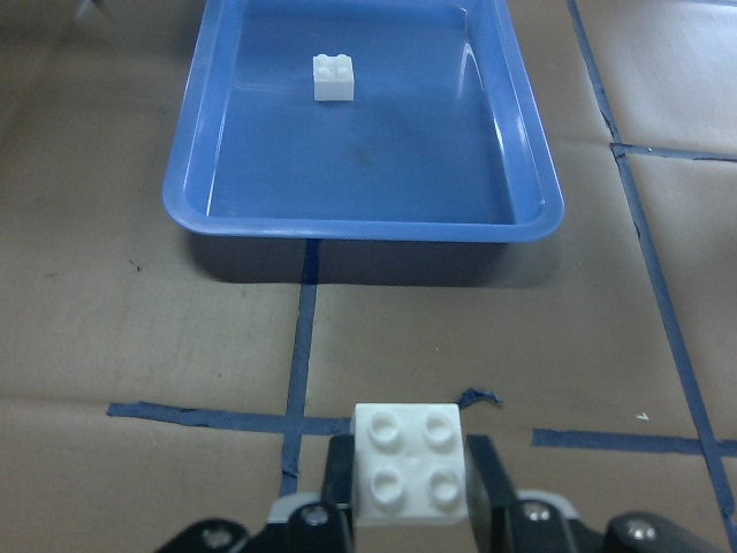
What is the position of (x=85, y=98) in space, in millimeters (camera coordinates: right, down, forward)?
(-229, -143, 429)

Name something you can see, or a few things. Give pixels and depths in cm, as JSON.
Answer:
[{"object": "tray", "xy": [369, 226], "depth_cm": 33.5}]

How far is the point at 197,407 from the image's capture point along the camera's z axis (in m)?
0.30

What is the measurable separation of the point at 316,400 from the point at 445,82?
308 mm

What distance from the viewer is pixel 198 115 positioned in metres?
0.39

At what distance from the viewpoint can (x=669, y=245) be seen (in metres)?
0.39

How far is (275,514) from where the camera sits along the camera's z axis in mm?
116

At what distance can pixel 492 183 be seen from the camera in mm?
408

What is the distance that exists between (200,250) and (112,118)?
15.4 cm

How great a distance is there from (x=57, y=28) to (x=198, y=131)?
21.6cm

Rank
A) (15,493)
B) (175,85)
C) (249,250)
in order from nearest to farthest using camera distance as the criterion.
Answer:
(15,493), (249,250), (175,85)

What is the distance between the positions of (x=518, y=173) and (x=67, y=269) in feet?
1.04

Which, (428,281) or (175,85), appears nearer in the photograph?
(428,281)

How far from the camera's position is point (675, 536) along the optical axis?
0.10 metres

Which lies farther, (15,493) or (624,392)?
(624,392)

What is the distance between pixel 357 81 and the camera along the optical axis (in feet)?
1.52

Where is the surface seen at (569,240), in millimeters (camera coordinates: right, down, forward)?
(142, -26, 383)

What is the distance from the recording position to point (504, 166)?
0.42m
